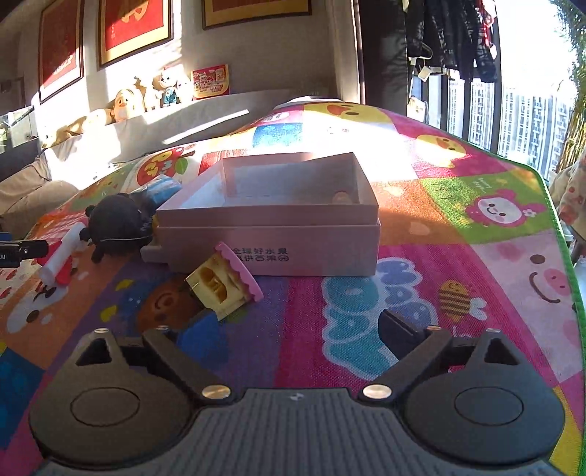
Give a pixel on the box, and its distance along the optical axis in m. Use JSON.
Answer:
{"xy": [304, 253], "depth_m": 0.223}

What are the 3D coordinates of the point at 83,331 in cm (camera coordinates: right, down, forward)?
(-19.1, 7.6, 18.0)

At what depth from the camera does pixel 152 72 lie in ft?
4.475

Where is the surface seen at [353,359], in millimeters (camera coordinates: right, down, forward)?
(36, 72, 161)

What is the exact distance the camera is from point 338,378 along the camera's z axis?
150 mm

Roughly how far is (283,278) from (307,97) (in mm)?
1112

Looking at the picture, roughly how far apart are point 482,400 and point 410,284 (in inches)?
7.14

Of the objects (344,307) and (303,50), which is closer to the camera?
(344,307)

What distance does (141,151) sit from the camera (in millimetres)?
1418

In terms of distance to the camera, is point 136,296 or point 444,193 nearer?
point 136,296

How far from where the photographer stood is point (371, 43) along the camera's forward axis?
3.396 ft

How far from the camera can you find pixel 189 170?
48.0 centimetres

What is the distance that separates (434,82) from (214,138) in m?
3.765

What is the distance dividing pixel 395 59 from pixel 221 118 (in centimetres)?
97.9

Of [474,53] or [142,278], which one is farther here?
[474,53]

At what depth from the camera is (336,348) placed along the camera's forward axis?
0.170 meters

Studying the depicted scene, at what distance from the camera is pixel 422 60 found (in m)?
1.337

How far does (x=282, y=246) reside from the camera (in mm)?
222
